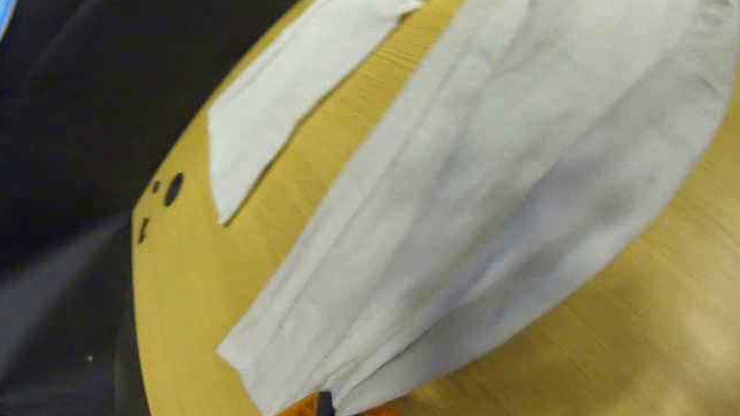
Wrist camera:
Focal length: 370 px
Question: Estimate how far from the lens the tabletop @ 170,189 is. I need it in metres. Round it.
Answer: 0.46 m.

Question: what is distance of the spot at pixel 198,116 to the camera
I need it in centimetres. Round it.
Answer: 53 cm.

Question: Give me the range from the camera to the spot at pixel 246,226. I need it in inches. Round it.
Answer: 11 in.

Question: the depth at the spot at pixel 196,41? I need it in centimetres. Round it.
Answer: 45 cm.

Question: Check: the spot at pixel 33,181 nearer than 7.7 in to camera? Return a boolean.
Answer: False

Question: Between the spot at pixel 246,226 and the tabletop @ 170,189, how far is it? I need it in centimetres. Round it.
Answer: 26 cm.

